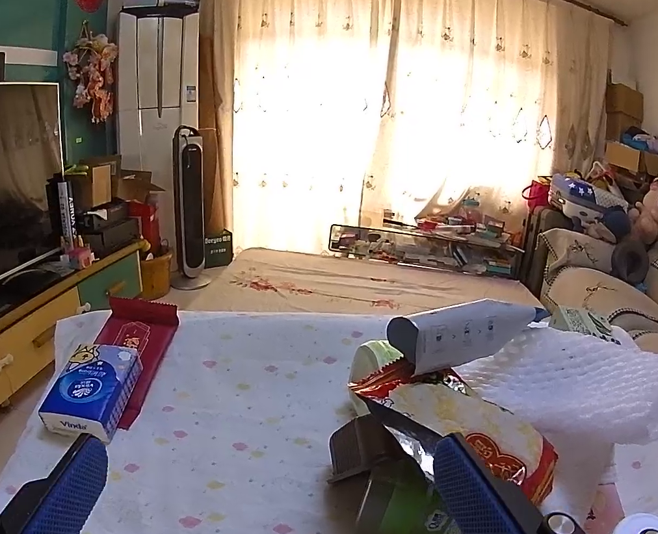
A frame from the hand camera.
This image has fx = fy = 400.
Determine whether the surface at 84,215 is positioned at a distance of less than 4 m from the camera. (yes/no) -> Yes.
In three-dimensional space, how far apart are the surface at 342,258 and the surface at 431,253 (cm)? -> 56.4 cm.
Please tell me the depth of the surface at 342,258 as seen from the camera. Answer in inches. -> 97.7 in.
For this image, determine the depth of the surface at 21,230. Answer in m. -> 1.367 m.
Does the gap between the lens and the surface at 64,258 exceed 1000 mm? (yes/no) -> Yes.
